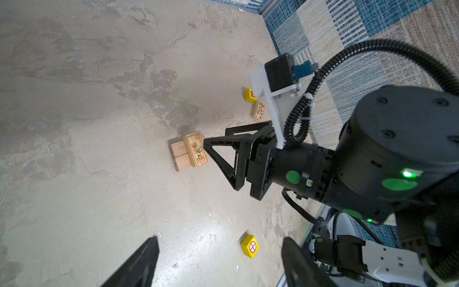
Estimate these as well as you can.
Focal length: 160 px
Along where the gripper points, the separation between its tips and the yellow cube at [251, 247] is 14.8 centimeters.
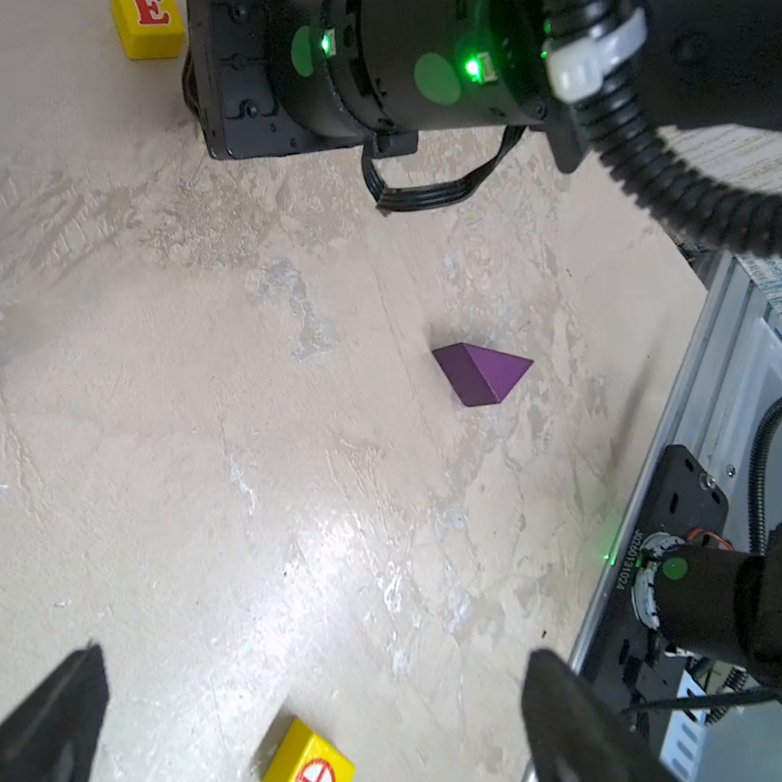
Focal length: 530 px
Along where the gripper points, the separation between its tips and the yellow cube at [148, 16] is 25.1 centimeters.
